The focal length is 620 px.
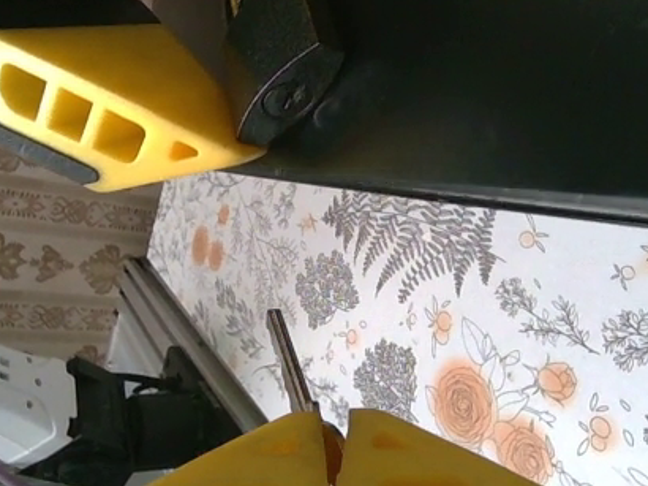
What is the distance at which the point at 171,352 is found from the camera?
2.028 ft

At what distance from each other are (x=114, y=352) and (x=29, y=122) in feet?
2.327

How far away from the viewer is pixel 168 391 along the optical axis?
21.77 inches

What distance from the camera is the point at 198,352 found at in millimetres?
580

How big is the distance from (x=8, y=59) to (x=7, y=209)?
65.9cm

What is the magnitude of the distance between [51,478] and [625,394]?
395mm

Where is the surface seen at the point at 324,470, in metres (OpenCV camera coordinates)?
(0.000, 0.027, 0.074)

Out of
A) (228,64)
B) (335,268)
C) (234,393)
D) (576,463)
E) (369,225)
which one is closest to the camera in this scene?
(228,64)

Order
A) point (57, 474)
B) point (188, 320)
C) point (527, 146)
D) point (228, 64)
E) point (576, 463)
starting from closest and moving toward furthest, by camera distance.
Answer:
point (527, 146) → point (228, 64) → point (576, 463) → point (57, 474) → point (188, 320)

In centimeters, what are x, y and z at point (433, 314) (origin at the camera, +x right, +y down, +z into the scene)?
(6.0, 3.8, 34.0)

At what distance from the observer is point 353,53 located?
11.9 centimetres

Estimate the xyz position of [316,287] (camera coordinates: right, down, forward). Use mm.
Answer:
(-5, 30, 436)

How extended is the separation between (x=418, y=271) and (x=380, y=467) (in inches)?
11.17

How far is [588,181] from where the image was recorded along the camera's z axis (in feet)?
0.251

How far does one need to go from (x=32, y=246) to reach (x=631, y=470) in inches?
27.19

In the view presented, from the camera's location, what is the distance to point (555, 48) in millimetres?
84

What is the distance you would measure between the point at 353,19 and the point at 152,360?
0.608 m

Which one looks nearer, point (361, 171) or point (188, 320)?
point (361, 171)

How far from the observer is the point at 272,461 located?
77 millimetres

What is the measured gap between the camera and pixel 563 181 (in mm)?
81

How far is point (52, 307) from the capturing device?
2.556ft

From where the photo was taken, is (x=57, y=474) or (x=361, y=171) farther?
(x=57, y=474)
